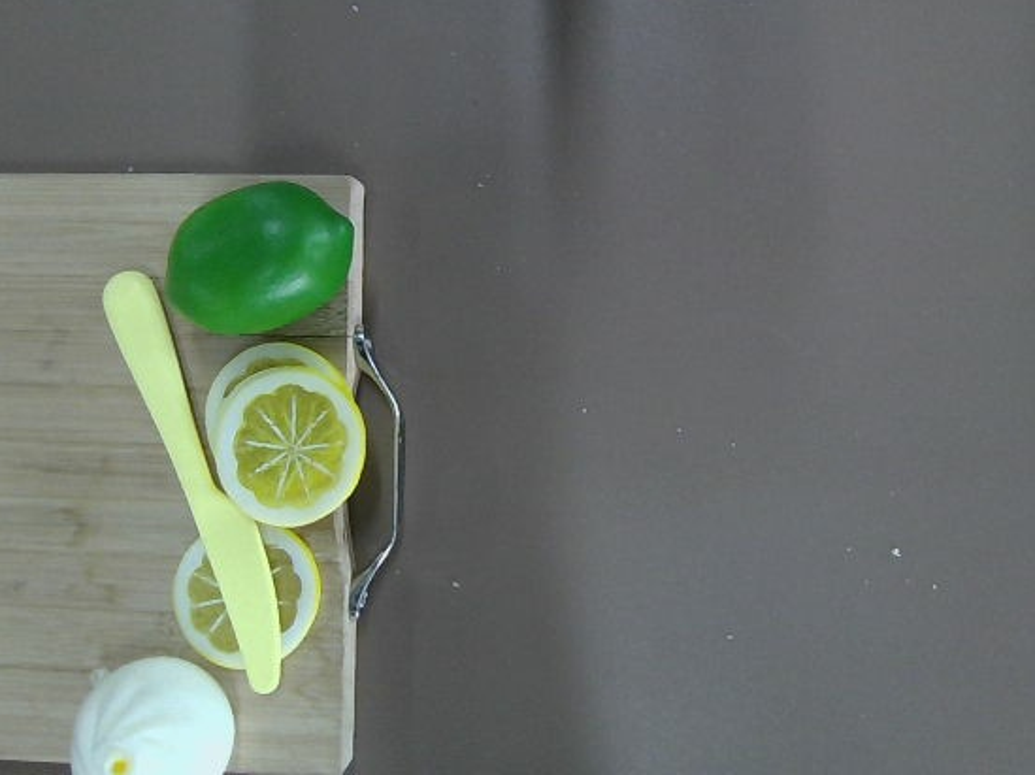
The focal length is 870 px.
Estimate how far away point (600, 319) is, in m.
0.356
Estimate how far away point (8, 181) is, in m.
0.356
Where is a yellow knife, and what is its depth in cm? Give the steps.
Location: (134, 312)
Edges: (123, 271), (280, 673)
Span in pixels = √((280 − 123)² + (673 − 271)²) = 432 px
True span ≈ 16.9 cm
Depth = focal length × true span ÷ span in pixels = 870 × 16.9 ÷ 432 = 34.0 cm
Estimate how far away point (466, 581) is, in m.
0.356
